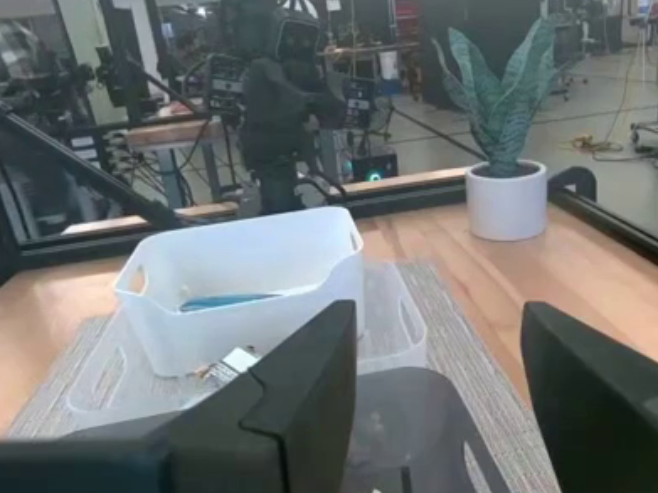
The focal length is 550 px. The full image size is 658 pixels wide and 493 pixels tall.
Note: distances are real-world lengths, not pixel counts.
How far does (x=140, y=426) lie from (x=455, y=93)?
0.499m

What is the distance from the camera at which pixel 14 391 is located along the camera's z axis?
0.469m

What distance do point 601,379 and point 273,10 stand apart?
0.603 meters

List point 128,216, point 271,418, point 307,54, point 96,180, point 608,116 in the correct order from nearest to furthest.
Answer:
point 271,418, point 307,54, point 96,180, point 128,216, point 608,116

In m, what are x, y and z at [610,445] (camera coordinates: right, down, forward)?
(0.039, 0.027, 0.070)

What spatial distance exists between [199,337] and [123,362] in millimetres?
71

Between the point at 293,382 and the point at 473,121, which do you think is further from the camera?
the point at 473,121

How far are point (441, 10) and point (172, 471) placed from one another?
4.471 metres

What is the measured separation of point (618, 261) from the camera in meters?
0.524

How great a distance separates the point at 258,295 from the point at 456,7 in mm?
4072

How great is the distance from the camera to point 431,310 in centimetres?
48.9

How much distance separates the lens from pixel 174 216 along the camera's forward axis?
754 millimetres

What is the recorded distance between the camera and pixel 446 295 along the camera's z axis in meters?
0.512

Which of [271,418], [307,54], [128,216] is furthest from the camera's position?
[128,216]

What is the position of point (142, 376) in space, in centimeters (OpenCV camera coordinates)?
(-14.5, 10.2, 45.2)

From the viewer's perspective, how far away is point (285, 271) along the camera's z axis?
0.551 metres

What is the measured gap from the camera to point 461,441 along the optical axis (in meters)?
0.246

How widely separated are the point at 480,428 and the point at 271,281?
0.344 meters

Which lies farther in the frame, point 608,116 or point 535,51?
point 608,116

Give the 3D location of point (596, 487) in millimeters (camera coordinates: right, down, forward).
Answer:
(38, 35, 74)

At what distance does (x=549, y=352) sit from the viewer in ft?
0.299

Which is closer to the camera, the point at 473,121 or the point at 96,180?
the point at 473,121

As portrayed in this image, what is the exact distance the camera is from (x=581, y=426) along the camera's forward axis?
7.9cm
